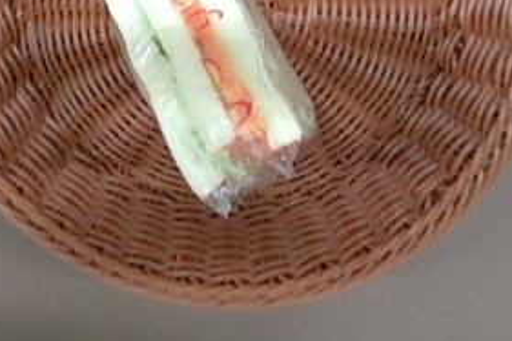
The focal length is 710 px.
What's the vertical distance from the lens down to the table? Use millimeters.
The camera is at 369 millimeters.
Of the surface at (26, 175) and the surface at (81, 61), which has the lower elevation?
The surface at (81, 61) is lower.
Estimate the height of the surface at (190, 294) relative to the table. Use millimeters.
It's 55 millimeters up.
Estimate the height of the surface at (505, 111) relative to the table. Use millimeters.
Its height is 55 millimeters.
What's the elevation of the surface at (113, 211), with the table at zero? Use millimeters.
It's 28 millimeters up.
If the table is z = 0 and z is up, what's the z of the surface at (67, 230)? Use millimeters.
Its height is 48 millimeters.
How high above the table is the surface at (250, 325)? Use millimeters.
Its height is 0 millimeters.
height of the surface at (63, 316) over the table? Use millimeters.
It's 0 millimeters up.
